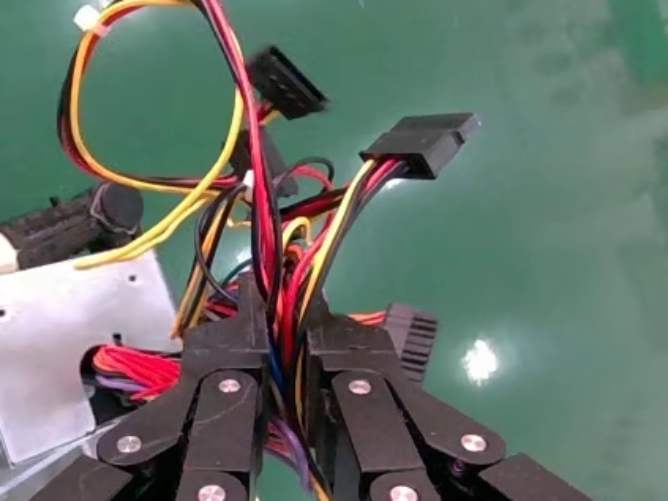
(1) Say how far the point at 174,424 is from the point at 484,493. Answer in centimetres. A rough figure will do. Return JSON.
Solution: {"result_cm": 5}
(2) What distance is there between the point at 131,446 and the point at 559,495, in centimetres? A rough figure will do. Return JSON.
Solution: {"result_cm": 6}
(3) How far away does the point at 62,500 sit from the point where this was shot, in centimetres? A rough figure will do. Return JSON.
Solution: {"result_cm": 8}
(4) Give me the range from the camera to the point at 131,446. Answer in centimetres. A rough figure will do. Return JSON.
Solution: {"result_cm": 10}
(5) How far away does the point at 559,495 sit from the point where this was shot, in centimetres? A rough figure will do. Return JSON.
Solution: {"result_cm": 9}
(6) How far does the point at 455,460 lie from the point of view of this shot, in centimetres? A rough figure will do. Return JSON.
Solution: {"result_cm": 10}
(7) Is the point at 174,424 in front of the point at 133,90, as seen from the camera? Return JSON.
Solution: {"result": true}
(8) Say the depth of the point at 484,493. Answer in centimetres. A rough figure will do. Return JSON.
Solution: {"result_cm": 10}
